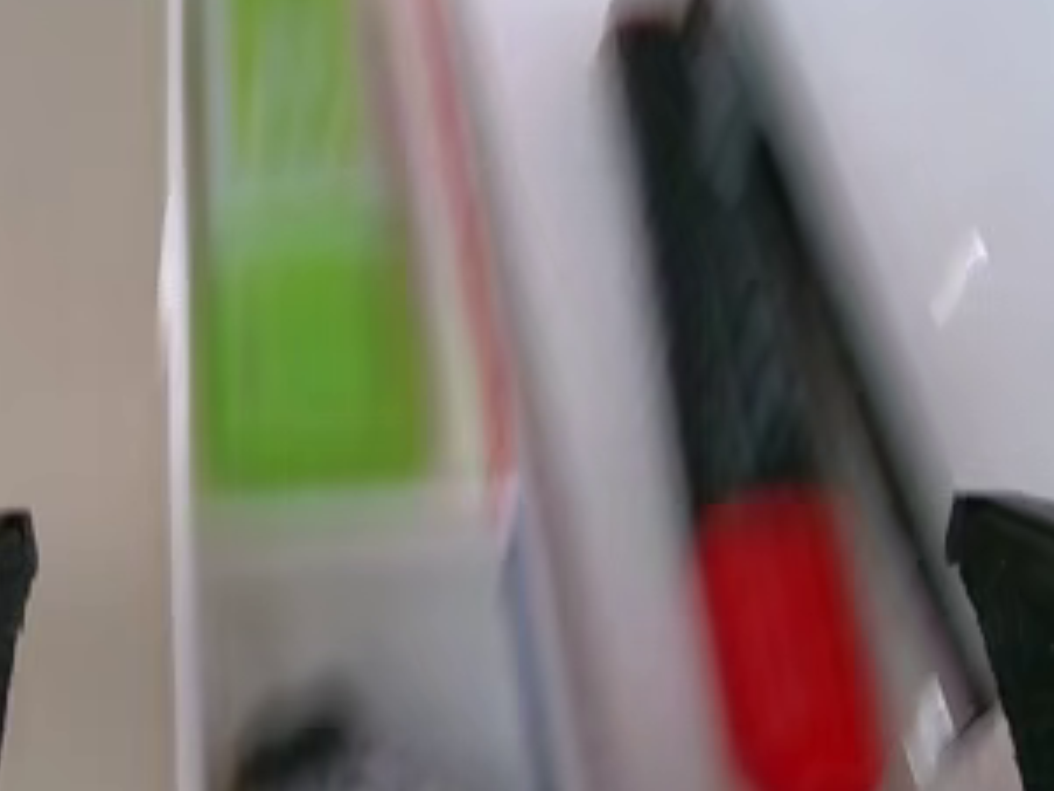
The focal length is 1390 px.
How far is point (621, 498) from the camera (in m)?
0.186
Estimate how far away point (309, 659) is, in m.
0.172
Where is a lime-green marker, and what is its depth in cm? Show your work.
Position in the image: (309, 351)
Edge pixels: (208, 180), (386, 180)
Size in pixels = 386 - 208 = 178 px
Actual size ~ 2.7 cm
Distance = focal length * actual size / size in pixels = 1390 * 2.7 / 178 = 21.1 cm
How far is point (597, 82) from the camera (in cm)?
22.9
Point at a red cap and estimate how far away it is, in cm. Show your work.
Position in the image: (768, 551)
Edge pixels: (715, 672), (863, 645)
Size in pixels = sqrt((863 - 715)**2 + (672 - 645)**2) = 150 px
Actual size ~ 1.7 cm
Distance = focal length * actual size / size in pixels = 1390 * 1.7 / 150 = 15.8 cm
